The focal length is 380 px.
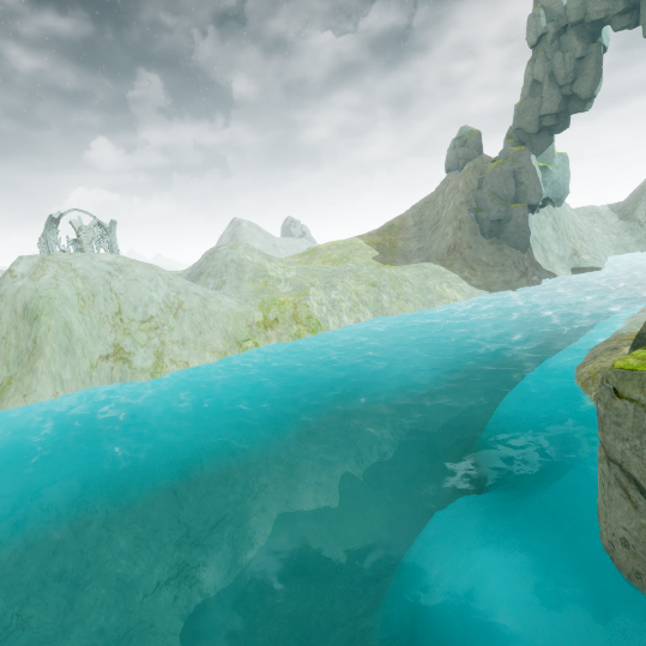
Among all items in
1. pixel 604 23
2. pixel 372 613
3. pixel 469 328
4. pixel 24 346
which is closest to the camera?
pixel 372 613

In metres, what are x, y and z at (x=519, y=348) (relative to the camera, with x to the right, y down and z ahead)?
(16.70, 2.07, 33.90)

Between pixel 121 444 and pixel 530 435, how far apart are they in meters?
20.3

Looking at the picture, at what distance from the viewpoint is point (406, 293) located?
118 ft

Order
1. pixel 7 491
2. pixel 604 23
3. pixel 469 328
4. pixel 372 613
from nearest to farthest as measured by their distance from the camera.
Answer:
pixel 372 613
pixel 7 491
pixel 469 328
pixel 604 23

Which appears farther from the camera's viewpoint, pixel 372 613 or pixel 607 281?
pixel 607 281

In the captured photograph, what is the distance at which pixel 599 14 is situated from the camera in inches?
1443

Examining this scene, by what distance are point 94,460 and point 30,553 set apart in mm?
4345

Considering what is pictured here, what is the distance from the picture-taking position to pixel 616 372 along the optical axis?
806 centimetres

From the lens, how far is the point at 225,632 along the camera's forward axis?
15577 mm

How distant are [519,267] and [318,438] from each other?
30.4m

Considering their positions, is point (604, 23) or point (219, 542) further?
point (604, 23)

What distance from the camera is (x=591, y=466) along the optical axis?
11730mm

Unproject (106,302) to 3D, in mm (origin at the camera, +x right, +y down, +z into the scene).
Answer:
(-14871, -1427, 25394)

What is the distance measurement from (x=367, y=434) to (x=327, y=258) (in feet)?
86.8

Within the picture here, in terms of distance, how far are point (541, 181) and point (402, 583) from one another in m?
45.1

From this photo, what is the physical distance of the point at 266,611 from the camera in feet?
51.0

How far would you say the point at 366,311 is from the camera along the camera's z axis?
34.0m

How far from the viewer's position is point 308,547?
726 inches

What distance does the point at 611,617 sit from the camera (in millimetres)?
8330

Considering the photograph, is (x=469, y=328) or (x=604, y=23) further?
(x=604, y=23)

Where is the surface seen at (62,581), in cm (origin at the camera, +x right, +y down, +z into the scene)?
(-1123, 1112, 1637)

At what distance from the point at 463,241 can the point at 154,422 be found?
3658 centimetres
